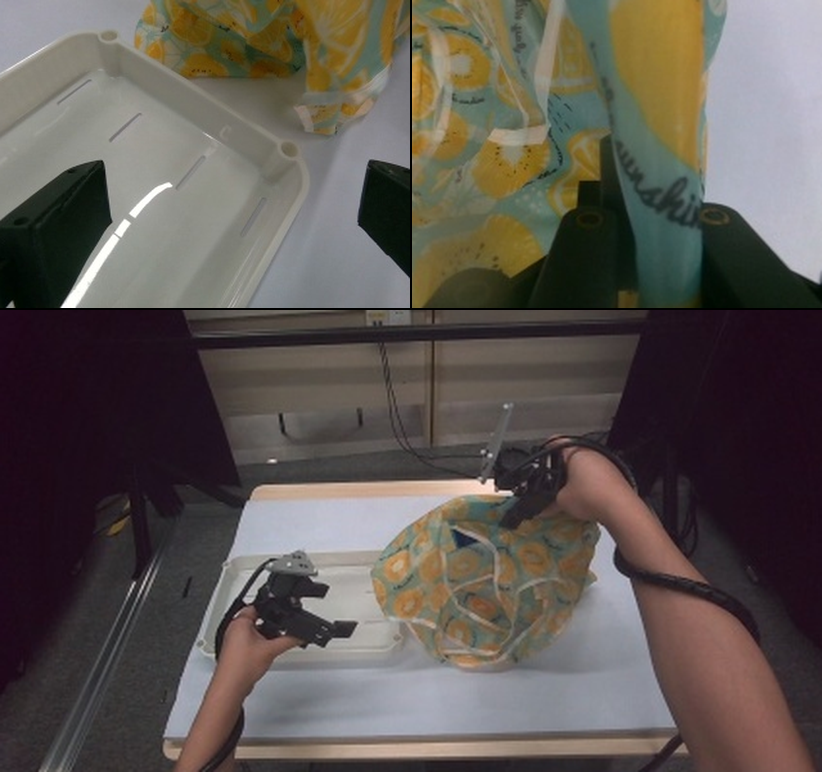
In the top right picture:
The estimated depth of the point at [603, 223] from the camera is 3.0 inches.
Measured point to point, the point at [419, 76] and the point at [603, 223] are 9.8 inches apart.
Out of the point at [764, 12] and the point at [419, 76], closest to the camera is the point at [419, 76].
